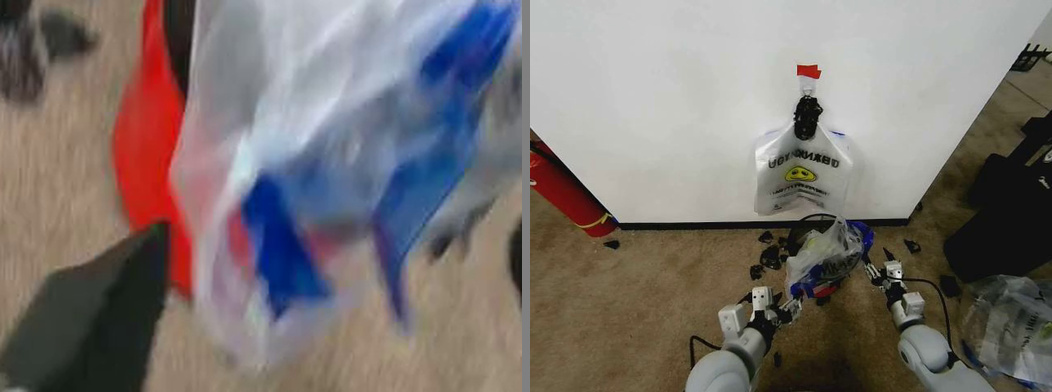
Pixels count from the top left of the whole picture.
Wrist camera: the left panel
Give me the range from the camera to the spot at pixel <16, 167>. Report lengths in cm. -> 40.5 cm
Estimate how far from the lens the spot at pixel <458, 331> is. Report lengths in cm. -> 55.6 cm
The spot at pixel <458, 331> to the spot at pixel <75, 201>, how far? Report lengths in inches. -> 14.7 in
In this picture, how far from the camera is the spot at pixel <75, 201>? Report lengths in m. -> 0.416 m
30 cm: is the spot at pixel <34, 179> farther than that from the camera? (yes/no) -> yes
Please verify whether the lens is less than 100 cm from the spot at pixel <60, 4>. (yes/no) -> yes
